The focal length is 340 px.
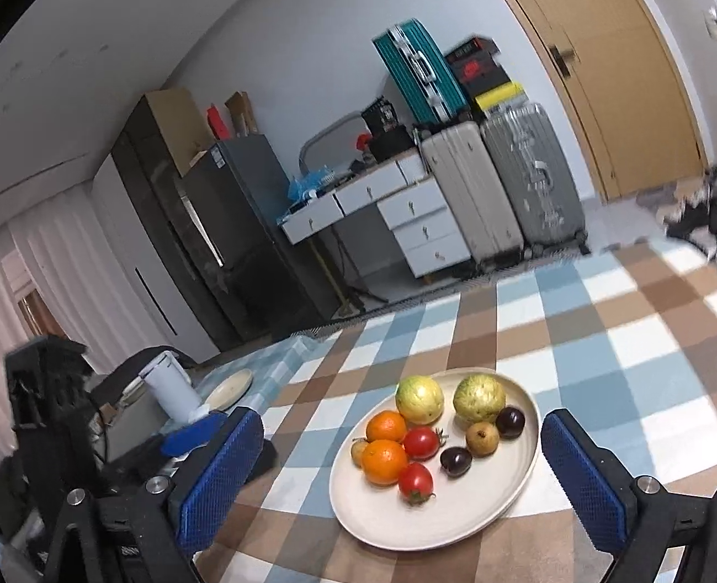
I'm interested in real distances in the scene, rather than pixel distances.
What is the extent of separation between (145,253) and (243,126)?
156.4 centimetres

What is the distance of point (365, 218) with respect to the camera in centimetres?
237.0

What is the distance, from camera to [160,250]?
9.020 ft

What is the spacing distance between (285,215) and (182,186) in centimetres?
91.4

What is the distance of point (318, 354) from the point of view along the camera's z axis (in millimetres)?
651

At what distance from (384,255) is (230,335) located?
62.18 inches

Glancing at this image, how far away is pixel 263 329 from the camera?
2.669 metres

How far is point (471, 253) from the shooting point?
1.755 m

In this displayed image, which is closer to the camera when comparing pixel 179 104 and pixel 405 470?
pixel 405 470

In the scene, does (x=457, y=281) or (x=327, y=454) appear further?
(x=457, y=281)

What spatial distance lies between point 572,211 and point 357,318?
142.2cm

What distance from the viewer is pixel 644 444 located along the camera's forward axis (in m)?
0.161

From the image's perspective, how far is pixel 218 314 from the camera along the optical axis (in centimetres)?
284.3

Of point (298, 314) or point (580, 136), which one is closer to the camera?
point (580, 136)

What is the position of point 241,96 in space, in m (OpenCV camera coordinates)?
(-0.963, -1.535, 2.246)

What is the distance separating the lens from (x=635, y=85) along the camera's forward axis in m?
1.298

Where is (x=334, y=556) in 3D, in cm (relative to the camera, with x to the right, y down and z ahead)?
(-2.8, 22.3, 22.4)

